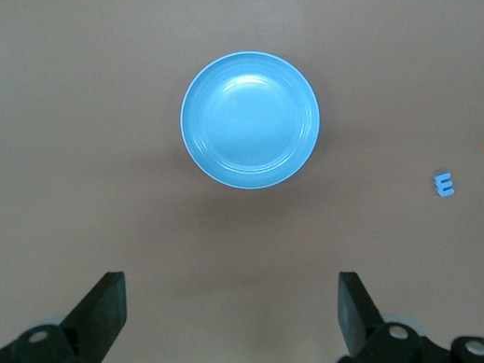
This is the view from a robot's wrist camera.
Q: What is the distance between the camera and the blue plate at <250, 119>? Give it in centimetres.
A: 53.4 cm
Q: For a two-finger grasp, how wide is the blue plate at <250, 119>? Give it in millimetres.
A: 200 mm
